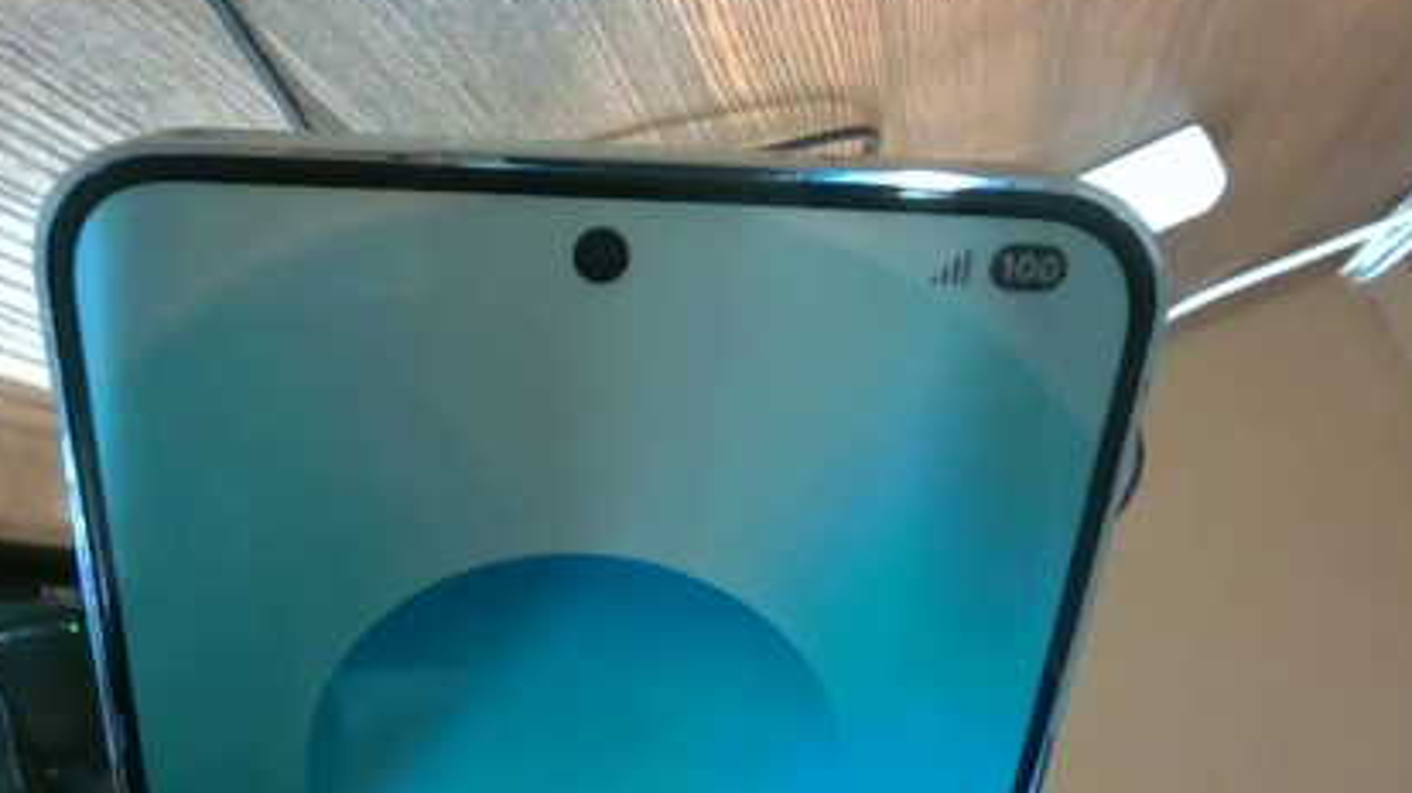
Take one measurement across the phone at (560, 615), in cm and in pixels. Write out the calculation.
Real size ~ 7.0 cm
Edge pixels: (91, 612), (1082, 619)
Apparent size = sqrt((1082 - 91)**2 + (619 - 612)**2) = 991 px
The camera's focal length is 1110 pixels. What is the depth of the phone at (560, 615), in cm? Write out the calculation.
Distance from the camera = focal length * real size / apparent size = 1110 * 7.0 / 991 = 7.8 cm
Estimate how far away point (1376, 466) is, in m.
0.767
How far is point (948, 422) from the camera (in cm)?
7.1
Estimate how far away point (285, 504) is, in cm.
7.4
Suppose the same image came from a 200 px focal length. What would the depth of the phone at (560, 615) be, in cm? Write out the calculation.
Distance from the camera = focal length * real size / apparent size = 200 * 7.0 / 991 = 1.4 cm
